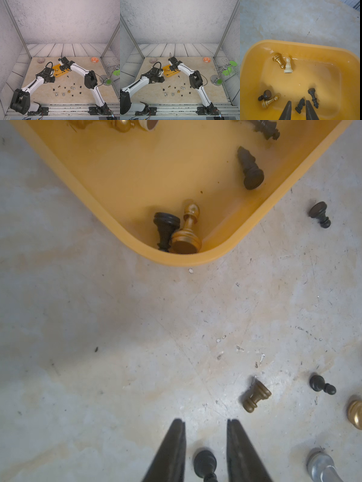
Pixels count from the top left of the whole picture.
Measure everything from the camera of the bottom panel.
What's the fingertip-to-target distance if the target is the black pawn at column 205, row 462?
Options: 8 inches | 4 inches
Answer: 4 inches
